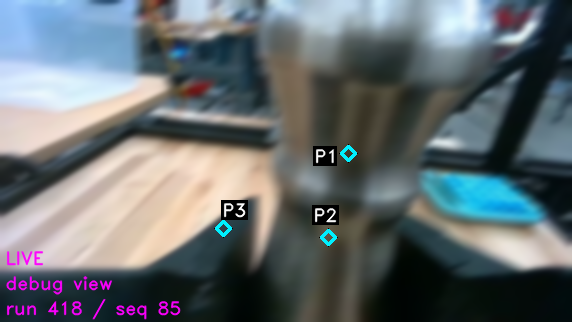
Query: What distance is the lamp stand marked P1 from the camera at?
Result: 6 cm.
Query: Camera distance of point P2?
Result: 7 cm.
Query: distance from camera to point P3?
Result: 8 cm.
